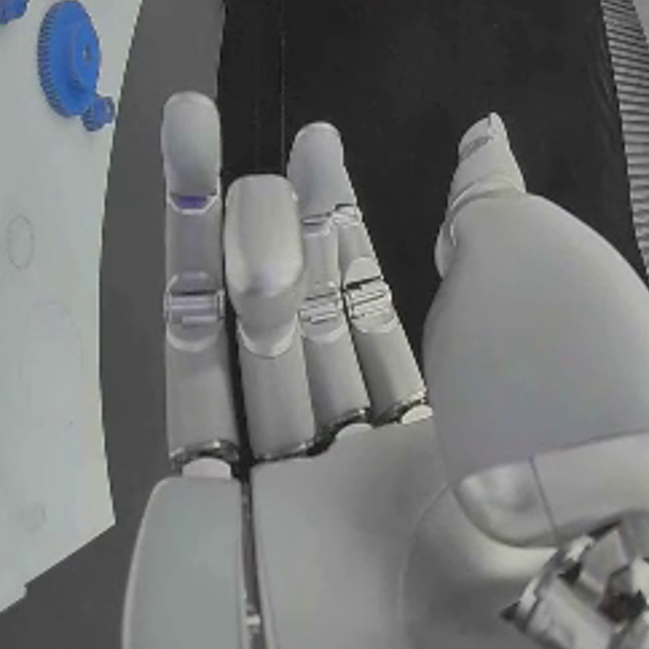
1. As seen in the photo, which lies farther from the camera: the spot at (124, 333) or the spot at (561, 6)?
The spot at (561, 6)
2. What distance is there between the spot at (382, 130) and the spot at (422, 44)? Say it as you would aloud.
Ten inches
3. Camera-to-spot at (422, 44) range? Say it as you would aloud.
Thirty-four inches
